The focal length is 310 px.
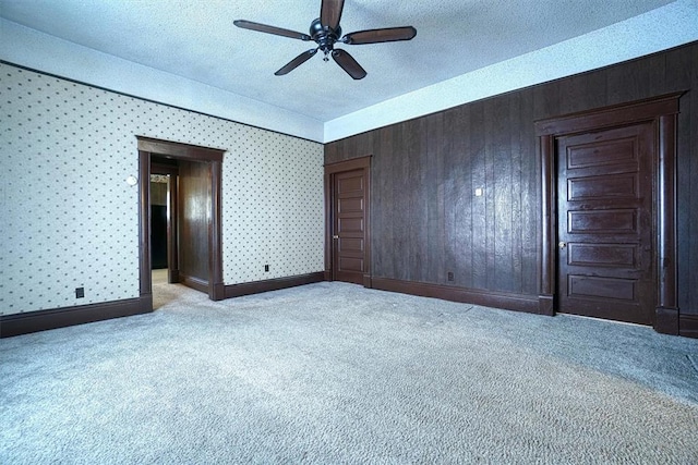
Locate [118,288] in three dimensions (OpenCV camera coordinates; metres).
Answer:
(-2.83, 0.68, 3.80)

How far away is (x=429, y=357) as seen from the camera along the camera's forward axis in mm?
2523

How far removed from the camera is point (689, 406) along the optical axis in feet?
5.90

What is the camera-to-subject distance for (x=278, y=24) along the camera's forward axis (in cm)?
324

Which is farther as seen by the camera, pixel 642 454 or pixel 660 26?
pixel 660 26

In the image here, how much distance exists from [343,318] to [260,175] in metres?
2.94

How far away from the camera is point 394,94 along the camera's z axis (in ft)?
16.5

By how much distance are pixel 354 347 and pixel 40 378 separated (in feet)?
7.58

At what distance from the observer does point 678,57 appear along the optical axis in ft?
9.82

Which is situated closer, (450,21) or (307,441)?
(307,441)

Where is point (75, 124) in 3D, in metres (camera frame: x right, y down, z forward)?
(-3.10, -1.22, 3.51)

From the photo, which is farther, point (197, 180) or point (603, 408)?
point (197, 180)

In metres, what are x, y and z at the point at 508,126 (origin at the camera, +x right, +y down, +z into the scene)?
(2.08, -1.37, 4.02)

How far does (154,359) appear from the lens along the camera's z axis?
2.52 metres

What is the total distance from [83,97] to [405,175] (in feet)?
14.1

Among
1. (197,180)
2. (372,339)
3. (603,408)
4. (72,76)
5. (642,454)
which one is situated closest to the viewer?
(642,454)

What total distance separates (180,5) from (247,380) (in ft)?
11.1

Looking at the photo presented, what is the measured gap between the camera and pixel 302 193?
19.6 feet

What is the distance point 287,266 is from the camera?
5684 millimetres

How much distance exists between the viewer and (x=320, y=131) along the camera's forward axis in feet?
20.7

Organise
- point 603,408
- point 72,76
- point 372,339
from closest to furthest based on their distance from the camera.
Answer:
point 603,408 < point 372,339 < point 72,76

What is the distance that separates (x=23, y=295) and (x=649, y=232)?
6532mm

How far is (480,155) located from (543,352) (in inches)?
104
